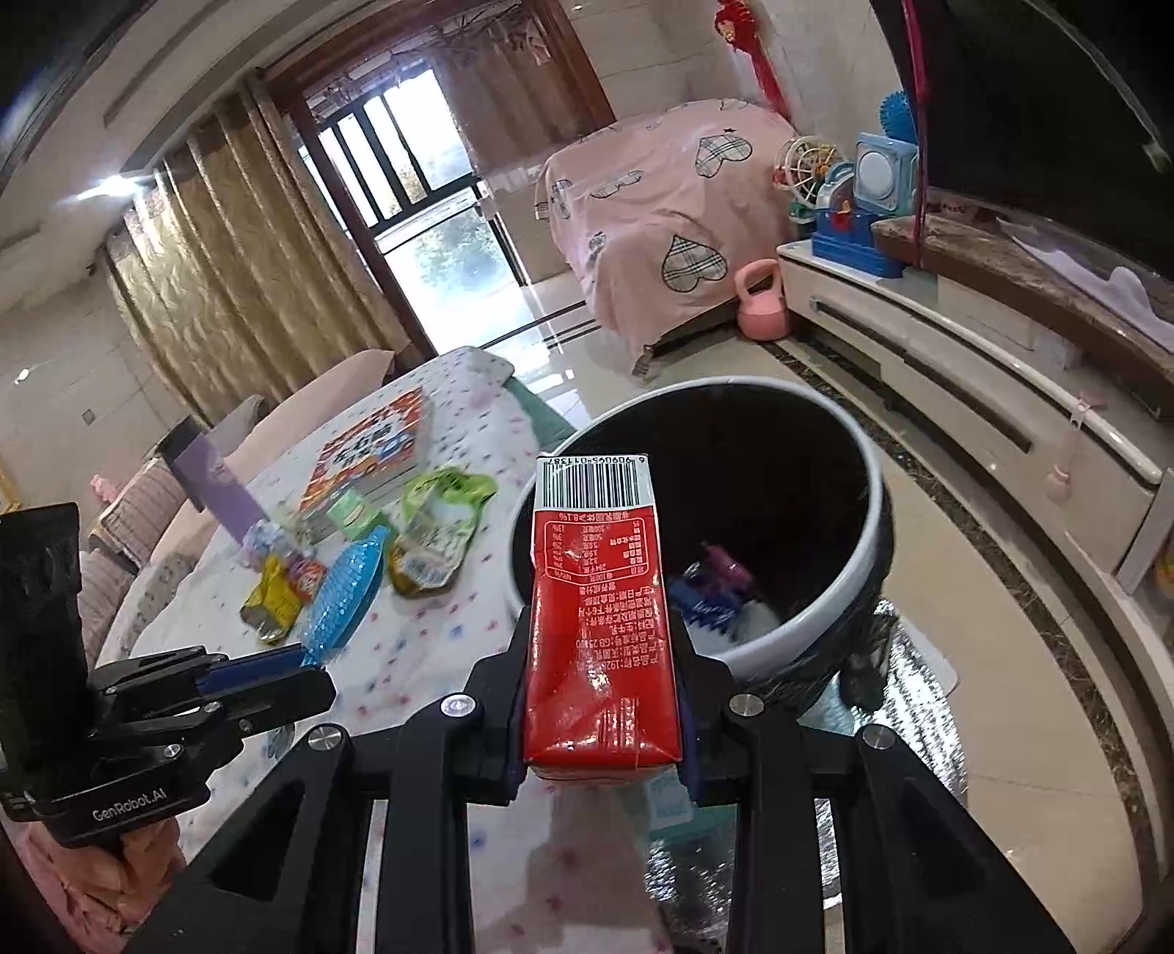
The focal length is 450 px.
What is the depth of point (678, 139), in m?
1.172
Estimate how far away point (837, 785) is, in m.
0.061
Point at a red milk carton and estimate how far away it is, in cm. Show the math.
Location: (599, 588)
Edge pixels: (530, 619), (667, 611)
Size in pixels = √((667 − 530)² + (619 − 611)²) = 137 px
Real size ≈ 3.1 cm
Depth = focal length × real size / size in pixels = 450 × 3.1 / 137 = 10.2 cm
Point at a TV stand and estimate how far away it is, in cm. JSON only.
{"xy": [954, 367], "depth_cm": 59.4}
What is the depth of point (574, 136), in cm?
255.9
